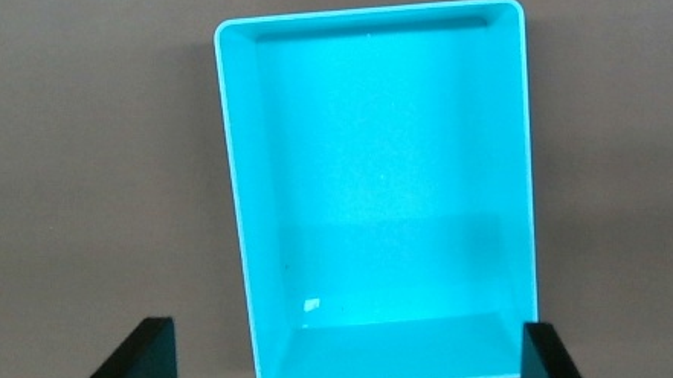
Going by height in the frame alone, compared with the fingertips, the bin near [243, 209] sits higher.
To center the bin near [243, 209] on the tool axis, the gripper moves 107 millimetres left and 49 millimetres down.
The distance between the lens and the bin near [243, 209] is 477 millimetres.
